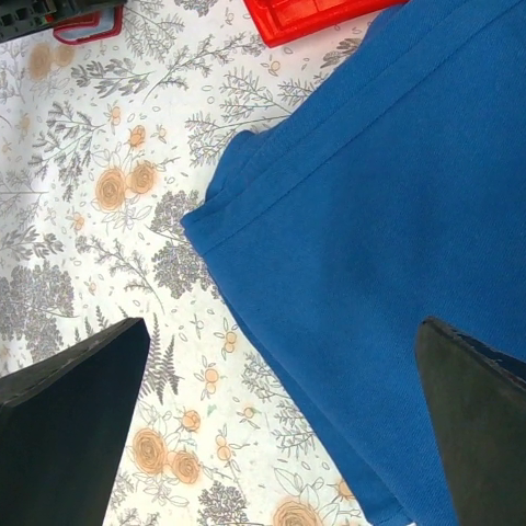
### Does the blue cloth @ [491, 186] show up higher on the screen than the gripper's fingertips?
yes

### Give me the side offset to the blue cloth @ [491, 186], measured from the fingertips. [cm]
right: 11.3 centimetres

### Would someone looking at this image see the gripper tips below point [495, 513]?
no

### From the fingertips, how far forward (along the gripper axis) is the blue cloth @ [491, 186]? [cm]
about 11.4 centimetres

